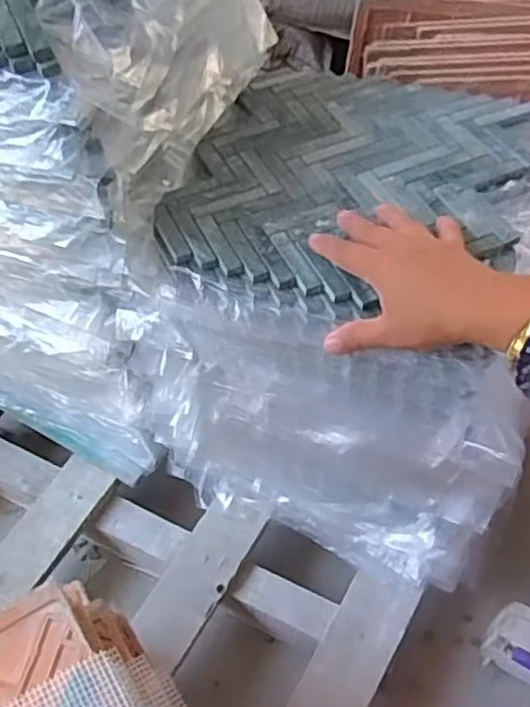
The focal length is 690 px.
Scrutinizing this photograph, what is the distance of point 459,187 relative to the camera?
0.56 meters

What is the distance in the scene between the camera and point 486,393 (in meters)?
0.48

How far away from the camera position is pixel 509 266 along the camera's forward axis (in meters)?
0.53

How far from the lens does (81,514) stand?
0.72m

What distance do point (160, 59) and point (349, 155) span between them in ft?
0.58

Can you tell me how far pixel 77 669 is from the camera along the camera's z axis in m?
0.42

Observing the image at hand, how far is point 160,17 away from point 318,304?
8.38 inches

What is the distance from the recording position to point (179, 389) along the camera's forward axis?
0.58m

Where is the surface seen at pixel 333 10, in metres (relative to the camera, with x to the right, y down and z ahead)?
(0.082, -0.424, 0.945)

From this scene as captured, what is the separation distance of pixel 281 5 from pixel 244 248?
1.809ft

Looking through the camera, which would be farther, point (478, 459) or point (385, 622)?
point (385, 622)

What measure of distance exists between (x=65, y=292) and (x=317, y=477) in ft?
0.87

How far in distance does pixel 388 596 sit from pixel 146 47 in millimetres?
514

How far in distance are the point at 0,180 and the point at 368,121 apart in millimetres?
305

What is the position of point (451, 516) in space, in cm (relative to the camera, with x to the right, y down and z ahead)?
(14.9, 13.5, 56.3)

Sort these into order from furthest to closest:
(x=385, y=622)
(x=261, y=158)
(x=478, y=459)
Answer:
1. (x=385, y=622)
2. (x=261, y=158)
3. (x=478, y=459)

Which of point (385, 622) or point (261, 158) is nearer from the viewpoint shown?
point (261, 158)

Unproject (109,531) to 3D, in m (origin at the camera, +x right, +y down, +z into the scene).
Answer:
(-0.170, 0.196, 0.725)

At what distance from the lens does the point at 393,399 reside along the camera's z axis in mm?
507

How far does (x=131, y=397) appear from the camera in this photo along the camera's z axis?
0.64 metres

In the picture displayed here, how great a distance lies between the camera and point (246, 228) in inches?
21.09

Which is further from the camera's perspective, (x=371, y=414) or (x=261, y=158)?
(x=261, y=158)

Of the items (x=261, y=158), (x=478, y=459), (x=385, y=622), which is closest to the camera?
(x=478, y=459)
